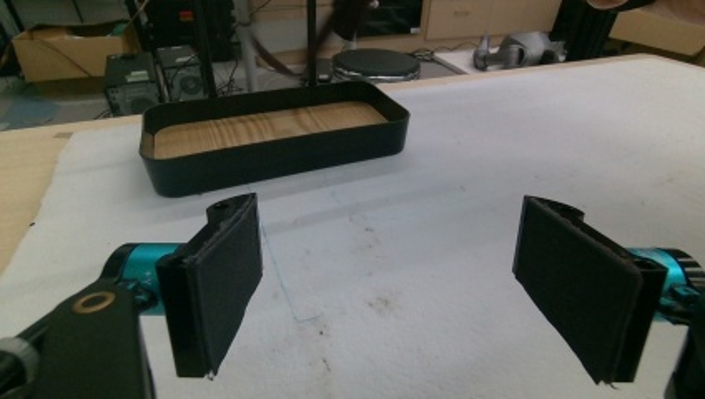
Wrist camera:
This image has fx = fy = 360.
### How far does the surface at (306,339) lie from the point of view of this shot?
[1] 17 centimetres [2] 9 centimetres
1

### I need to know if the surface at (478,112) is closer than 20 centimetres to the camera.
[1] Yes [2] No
2

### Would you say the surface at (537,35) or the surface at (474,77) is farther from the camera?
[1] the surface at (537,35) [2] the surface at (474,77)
1

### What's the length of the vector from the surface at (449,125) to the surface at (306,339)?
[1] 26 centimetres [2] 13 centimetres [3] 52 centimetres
1

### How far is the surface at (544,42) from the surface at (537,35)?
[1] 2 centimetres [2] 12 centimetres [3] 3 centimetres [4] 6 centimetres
4

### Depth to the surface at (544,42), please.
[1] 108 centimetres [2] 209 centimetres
2

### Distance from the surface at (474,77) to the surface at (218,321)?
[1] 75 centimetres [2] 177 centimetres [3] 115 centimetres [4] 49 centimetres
4

